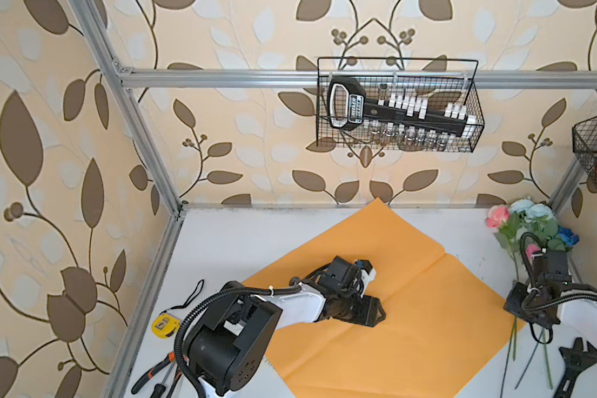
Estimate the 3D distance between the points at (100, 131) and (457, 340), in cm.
95.5
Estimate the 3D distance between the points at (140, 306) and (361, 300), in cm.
61.6
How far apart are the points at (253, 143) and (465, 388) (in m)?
0.821
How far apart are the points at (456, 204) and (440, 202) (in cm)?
5.0
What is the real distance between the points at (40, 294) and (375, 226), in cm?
81.1
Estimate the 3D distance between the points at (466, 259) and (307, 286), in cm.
54.6
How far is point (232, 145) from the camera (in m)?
1.104
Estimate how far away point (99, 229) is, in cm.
89.9
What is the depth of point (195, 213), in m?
1.230
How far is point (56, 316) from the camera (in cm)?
75.2
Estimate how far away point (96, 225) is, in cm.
89.8
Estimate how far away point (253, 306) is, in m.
0.580
